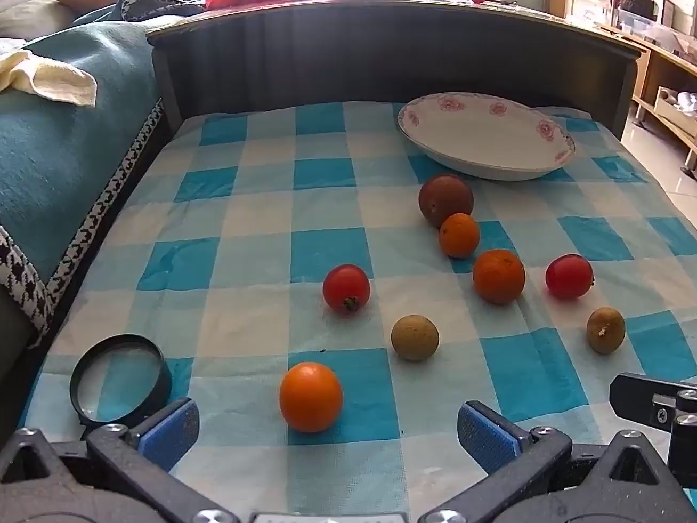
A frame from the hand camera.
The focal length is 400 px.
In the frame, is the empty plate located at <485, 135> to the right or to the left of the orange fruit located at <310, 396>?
Right
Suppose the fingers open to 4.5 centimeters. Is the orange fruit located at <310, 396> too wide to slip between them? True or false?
False
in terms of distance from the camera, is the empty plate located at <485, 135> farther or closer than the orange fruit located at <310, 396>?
Farther
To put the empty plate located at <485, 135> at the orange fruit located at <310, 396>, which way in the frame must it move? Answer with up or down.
Down
